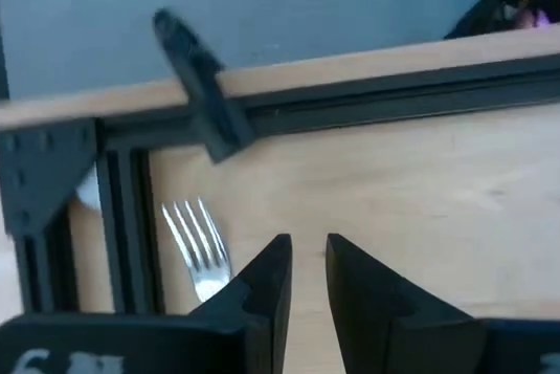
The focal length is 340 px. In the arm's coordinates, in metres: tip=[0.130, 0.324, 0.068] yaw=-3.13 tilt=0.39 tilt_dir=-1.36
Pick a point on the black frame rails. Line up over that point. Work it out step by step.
Black frame rails: pixel (127, 241)
Where the gripper would land: (305, 232)
Offset right in the image ≈ -0.094 m
Offset up in the image ≈ -0.005 m
Image right, in the arm's axes = (cos(yaw), sin(yaw)) = (cos(-3.13), sin(-3.13)) = (-1.000, -0.012)
Image up, in the arm's axes = (-sin(yaw), cos(yaw)) = (0.012, -1.000)
Move = offset right × image right + offset up × image up = -0.094 × (-1.000, -0.012) + (-0.005) × (0.012, -1.000) = (0.094, 0.006) m
New position = tip + move = (0.130, 0.324) + (0.094, 0.006) = (0.224, 0.330) m
Distance to move = √(0.094² + 0.006²) = 0.094 m
Lined up before moving (within 0.02 m)? 0.094 ≥ 0.02, so no
